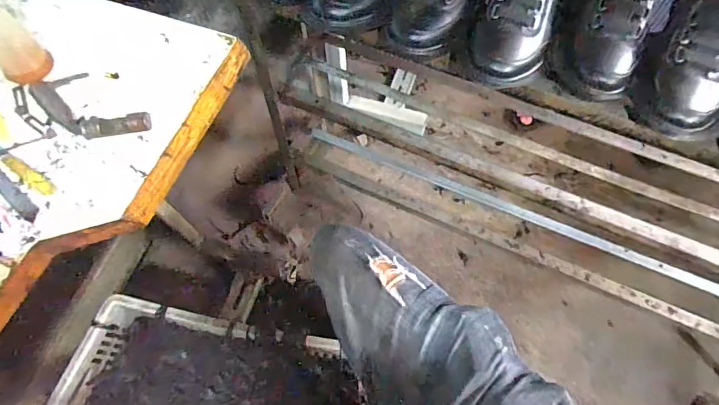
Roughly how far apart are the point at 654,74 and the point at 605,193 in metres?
0.885

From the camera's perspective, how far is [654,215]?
1.318 metres

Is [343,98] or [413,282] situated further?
[343,98]

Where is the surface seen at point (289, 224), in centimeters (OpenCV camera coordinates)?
(-18.7, 5.8, 125.1)

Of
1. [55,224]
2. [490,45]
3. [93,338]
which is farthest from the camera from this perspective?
[93,338]

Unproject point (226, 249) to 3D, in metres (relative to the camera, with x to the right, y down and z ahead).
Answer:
(-0.365, 0.127, 1.284)

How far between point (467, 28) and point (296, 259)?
0.822m

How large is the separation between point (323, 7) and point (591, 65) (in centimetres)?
37.6

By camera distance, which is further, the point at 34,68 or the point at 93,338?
the point at 93,338

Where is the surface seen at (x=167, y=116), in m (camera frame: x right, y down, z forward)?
(-0.241, -0.109, 0.577)

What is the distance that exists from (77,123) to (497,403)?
1.966 feet

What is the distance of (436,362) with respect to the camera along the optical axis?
22.11 inches

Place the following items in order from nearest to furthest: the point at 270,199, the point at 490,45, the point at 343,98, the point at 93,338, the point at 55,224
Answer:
the point at 55,224
the point at 490,45
the point at 93,338
the point at 270,199
the point at 343,98

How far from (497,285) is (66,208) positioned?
102.1 centimetres

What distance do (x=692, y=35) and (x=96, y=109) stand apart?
0.760 metres

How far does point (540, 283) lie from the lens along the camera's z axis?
1.218 m

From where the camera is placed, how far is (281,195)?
48.33 inches

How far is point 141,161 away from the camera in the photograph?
559mm

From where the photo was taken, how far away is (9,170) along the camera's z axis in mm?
552

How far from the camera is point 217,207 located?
4.532 ft

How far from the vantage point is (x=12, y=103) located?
0.596 metres

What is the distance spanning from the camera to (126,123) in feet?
1.830

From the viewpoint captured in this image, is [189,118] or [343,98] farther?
[343,98]
